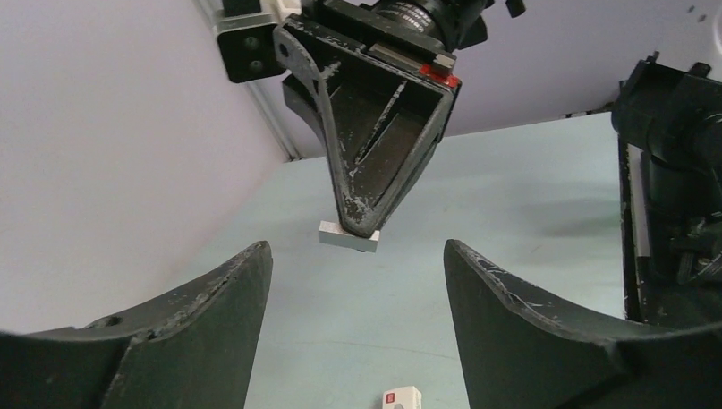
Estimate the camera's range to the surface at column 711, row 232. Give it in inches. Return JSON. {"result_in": 13.0}
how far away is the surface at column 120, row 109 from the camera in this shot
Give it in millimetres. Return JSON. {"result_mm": 678}
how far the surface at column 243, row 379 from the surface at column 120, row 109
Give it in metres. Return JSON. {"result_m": 0.723}
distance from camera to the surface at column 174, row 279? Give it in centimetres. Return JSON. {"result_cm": 71.4}
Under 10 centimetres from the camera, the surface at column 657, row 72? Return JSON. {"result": false}
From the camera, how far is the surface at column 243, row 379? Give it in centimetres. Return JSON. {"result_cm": 11.3}
